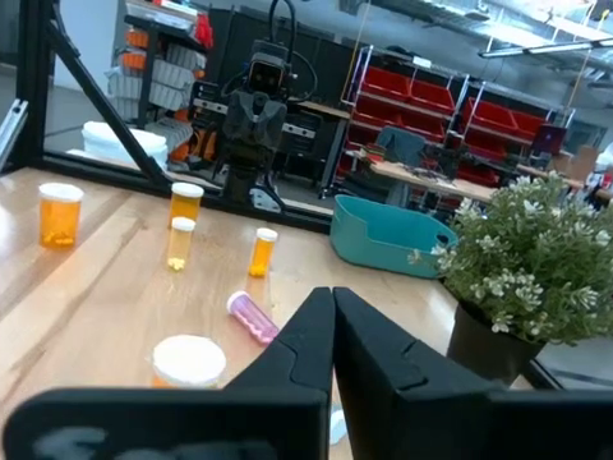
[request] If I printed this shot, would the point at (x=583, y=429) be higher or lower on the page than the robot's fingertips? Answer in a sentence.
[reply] In the shot, the point at (x=583, y=429) appears lower than the robot's fingertips.
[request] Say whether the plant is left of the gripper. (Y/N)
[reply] N
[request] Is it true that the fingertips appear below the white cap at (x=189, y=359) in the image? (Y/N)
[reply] N.
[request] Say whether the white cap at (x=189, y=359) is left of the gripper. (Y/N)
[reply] Y
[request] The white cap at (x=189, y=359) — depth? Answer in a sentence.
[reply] In camera coordinates, the white cap at (x=189, y=359) has a depth of 0.257 m.
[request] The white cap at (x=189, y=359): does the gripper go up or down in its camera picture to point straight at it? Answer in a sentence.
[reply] Pointing the TCP at the white cap at (x=189, y=359) means moving it in the image down.
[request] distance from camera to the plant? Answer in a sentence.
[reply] The plant lies at roughly 0.350 m from the camera.
